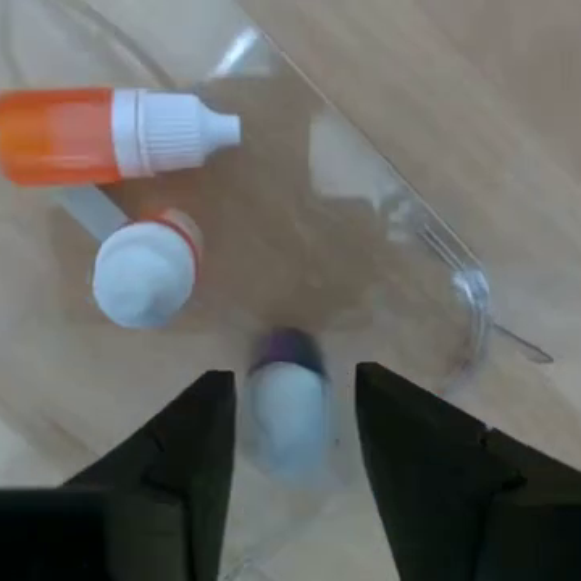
- Determine the lateral and vertical displacement of the end effector required to align it with the white cap seen at (170,131) in the gripper's own frame. A rough figure will do. Say it as you would aloud.
- one inch to the left, then two inches up
- Up or down, and how much, to bring the fingers in line with the orange bottle in the wrist camera picture? A rough figure will do. Say it as you would aloud.
- two inches up
